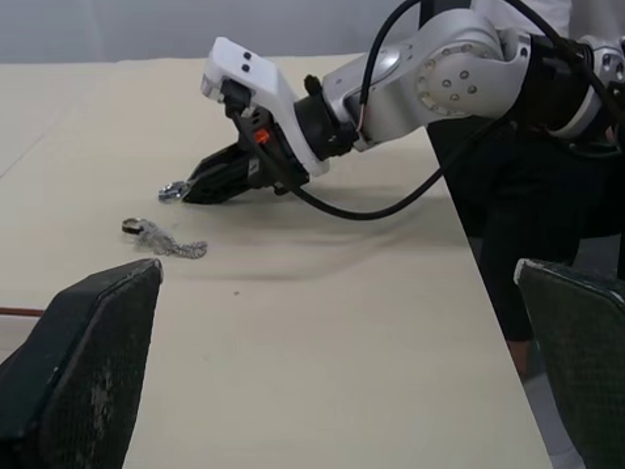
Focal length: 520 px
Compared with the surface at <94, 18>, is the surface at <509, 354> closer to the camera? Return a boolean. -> True
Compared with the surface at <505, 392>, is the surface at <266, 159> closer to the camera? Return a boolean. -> False
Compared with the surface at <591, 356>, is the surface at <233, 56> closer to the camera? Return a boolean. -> False
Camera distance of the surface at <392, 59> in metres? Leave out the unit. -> 0.337
